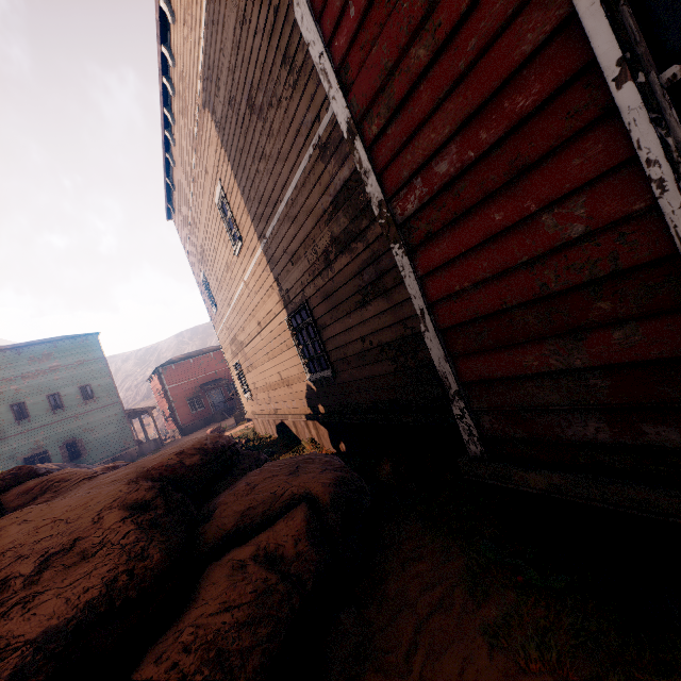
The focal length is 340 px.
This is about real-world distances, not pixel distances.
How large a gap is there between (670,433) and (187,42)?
10514 millimetres

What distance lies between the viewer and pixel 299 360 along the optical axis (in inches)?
310

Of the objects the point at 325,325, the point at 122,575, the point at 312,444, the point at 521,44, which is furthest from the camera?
the point at 312,444

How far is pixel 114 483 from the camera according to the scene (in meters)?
4.42

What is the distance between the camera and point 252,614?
7.70 ft

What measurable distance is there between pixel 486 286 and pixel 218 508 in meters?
3.58

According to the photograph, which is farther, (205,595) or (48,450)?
(48,450)

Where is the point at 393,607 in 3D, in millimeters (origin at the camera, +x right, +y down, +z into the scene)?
(452, 2286, 2920)

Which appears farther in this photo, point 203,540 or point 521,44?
point 203,540

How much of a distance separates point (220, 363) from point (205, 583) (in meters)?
35.6

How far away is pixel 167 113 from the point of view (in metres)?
10.4

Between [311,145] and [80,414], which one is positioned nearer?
[311,145]

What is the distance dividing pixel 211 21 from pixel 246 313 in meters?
6.60

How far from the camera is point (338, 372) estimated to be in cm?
639

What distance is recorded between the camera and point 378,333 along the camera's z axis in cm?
490

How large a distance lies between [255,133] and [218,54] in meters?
1.82

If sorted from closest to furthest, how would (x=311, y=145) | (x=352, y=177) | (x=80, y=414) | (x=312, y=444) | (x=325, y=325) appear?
1. (x=352, y=177)
2. (x=311, y=145)
3. (x=325, y=325)
4. (x=312, y=444)
5. (x=80, y=414)

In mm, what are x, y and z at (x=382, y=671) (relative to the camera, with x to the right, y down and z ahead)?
(294, 2320, 2383)

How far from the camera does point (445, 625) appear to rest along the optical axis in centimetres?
255

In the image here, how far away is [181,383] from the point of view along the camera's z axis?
1323 inches

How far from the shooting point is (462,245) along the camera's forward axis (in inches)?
85.7

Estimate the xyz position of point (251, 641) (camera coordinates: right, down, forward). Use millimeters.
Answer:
(-568, 1921, 2176)

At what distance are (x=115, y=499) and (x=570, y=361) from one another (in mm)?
4134
